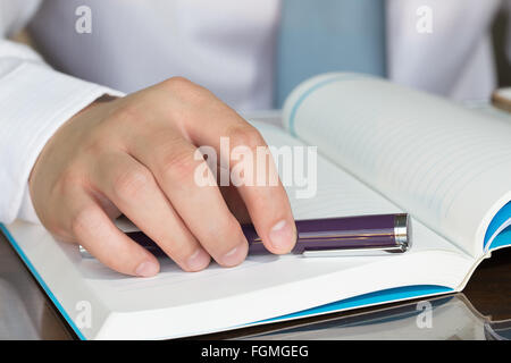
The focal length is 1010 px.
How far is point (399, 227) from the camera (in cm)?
41.1
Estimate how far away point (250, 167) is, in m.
0.408
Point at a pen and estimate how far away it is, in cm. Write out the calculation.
Position in the image: (327, 236)
Edge pixels: (80, 247), (409, 234)
Apparent size = sqrt((409 - 80)**2 + (247 - 234)**2) = 329 px
True size ~ 13.5 cm
Distance = focal length * true size / apparent size = 1010 * 13.5 / 329 = 41.4 cm
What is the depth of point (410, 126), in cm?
50.9
